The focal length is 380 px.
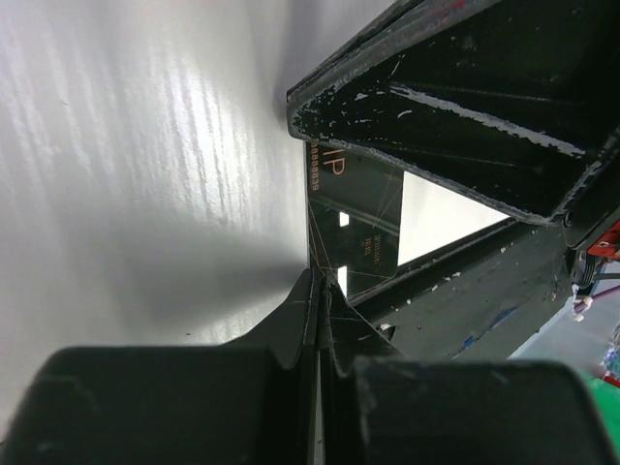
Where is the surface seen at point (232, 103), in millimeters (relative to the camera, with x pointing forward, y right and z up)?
(109, -24, 37)

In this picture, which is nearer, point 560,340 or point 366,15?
point 366,15

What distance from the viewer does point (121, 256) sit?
10.3cm

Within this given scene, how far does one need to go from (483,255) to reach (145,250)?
21.1cm

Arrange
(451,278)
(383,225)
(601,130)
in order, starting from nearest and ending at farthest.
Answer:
(601,130) < (383,225) < (451,278)

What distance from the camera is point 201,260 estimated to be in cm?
11.9

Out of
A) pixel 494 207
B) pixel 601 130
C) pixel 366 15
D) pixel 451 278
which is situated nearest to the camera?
pixel 601 130

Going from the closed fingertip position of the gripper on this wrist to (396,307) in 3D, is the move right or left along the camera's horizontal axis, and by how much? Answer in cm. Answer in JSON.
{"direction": "right", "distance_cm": 4.2}

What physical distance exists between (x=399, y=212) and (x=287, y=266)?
0.204ft

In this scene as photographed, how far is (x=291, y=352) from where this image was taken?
74mm

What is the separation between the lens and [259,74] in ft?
0.36

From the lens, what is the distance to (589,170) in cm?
8.2

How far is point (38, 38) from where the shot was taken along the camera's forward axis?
0.08 meters

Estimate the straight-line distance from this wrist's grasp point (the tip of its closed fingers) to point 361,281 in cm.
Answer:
3.1

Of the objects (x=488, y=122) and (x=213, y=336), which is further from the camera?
(x=213, y=336)

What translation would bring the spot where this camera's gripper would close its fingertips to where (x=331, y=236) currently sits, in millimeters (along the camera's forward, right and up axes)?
(2, 6, 18)

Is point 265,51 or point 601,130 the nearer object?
point 601,130

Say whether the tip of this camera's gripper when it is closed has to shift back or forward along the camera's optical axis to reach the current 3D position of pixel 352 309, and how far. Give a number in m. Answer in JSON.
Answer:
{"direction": "back", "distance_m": 0.046}

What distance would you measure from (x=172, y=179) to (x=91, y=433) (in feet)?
0.28

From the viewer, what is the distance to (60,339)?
0.10 m

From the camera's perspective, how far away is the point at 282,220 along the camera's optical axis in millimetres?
134

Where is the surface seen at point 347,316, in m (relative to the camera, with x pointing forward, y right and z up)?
(0.098, 0.008, -0.021)

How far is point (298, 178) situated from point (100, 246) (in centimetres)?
6.5

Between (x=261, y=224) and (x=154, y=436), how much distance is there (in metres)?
0.10

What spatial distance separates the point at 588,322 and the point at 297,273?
519 mm

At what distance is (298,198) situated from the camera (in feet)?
0.44

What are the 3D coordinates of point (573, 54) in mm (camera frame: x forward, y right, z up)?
(77, 53, 37)
